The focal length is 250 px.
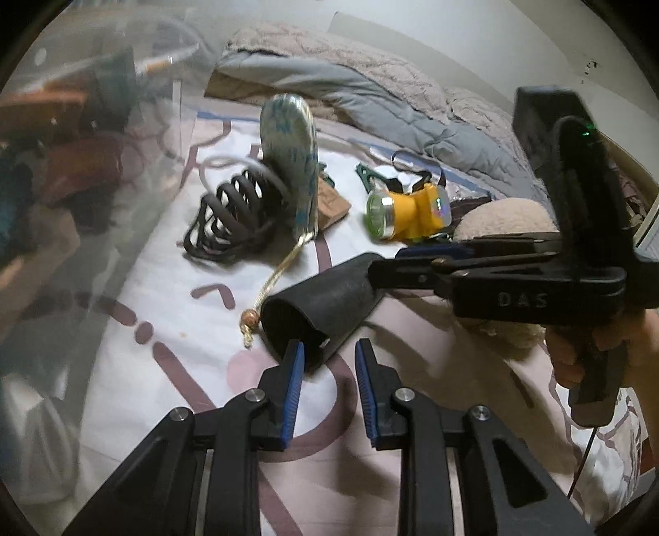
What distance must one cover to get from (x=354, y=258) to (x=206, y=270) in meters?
0.103

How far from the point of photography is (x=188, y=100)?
5.78 inches

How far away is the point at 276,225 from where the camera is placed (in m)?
0.176

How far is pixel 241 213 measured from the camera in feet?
0.503

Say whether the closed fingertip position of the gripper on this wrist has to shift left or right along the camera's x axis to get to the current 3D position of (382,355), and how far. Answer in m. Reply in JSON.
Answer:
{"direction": "right", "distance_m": 0.035}

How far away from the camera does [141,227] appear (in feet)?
0.482

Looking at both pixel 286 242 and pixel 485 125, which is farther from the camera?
pixel 485 125

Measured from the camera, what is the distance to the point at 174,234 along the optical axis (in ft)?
0.583

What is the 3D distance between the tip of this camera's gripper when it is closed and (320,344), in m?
0.006

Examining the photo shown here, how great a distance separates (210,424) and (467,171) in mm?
824

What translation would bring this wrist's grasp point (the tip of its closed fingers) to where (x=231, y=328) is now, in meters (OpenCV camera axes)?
(-0.054, -0.008, 0.004)

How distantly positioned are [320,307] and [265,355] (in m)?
0.042

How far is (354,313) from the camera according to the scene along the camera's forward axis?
0.141 m

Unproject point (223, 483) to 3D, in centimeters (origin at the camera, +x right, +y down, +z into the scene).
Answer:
(-2.5, 4.8, 4.2)

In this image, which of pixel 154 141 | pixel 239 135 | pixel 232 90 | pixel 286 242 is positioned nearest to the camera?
pixel 154 141

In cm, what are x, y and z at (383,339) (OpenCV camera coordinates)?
(3.7, 3.8, 16.2)

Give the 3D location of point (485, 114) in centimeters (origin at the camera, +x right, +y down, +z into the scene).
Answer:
(55.2, -58.1, 60.3)

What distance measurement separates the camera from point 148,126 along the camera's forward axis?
0.104 metres

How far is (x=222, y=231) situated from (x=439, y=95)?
2.534 feet

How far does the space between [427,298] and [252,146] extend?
0.933 ft

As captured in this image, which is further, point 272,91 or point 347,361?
point 272,91

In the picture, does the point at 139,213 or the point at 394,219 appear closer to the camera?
the point at 139,213

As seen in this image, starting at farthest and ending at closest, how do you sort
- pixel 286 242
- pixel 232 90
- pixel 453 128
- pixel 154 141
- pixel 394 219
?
pixel 453 128, pixel 232 90, pixel 394 219, pixel 286 242, pixel 154 141

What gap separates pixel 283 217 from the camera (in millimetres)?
173

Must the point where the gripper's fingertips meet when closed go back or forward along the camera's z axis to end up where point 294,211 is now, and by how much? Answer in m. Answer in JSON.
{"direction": "forward", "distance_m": 0.036}

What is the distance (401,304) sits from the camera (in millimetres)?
189

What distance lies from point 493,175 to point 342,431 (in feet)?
2.807
